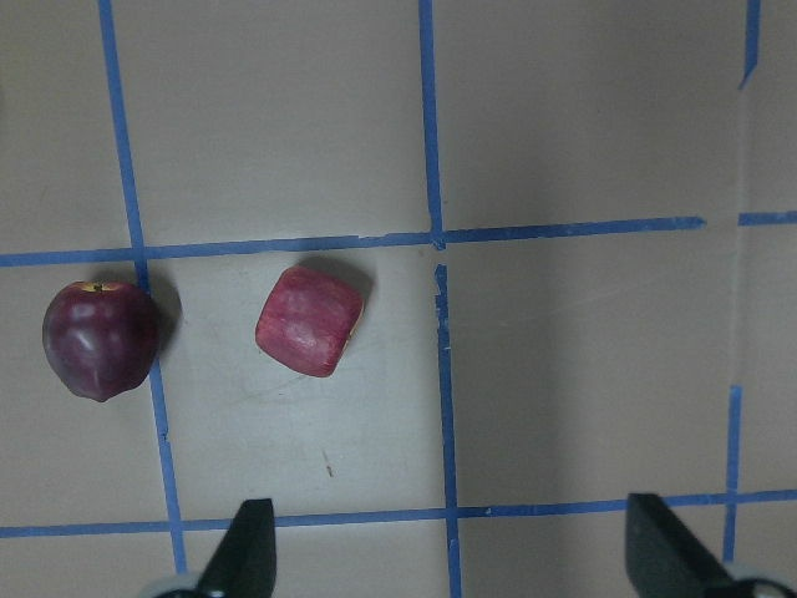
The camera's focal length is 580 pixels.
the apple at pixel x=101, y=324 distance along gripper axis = 9.9 inches
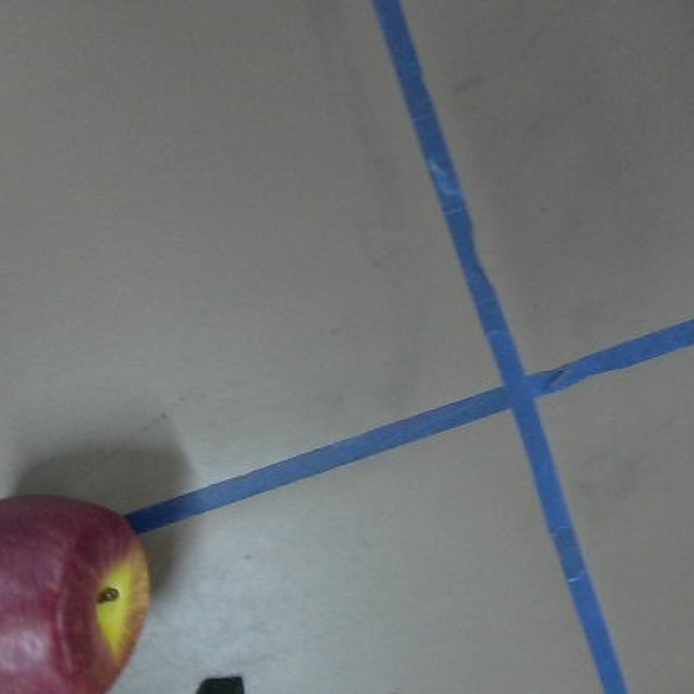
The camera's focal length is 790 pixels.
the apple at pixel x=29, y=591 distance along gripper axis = 3.9 inches
